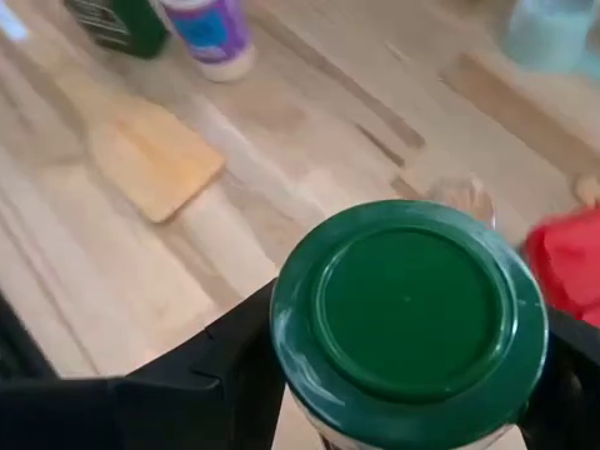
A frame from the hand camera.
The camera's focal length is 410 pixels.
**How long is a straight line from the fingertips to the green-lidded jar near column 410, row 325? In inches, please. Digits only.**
1.7

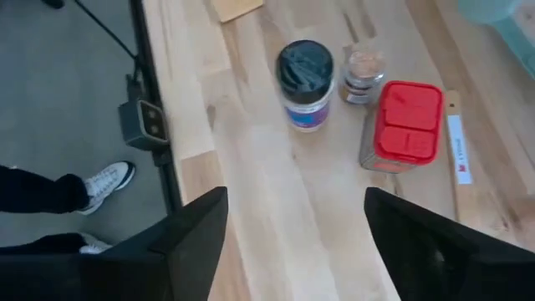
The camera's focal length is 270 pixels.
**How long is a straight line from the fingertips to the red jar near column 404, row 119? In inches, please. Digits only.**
5.8

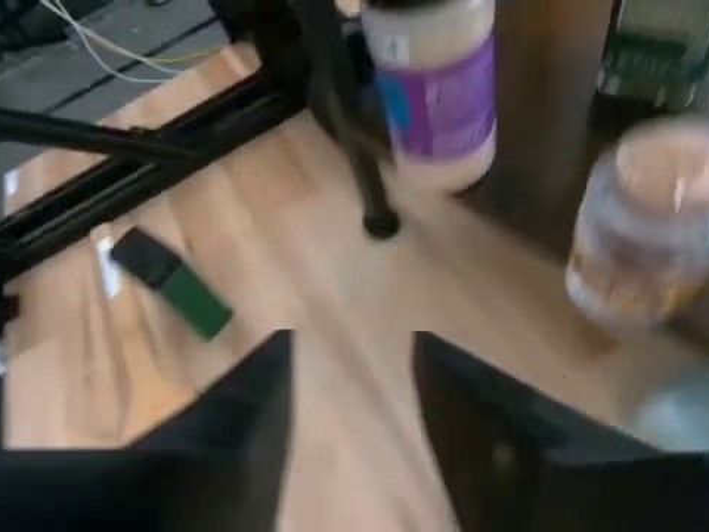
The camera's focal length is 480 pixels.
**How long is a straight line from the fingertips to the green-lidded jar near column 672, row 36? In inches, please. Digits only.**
7.8

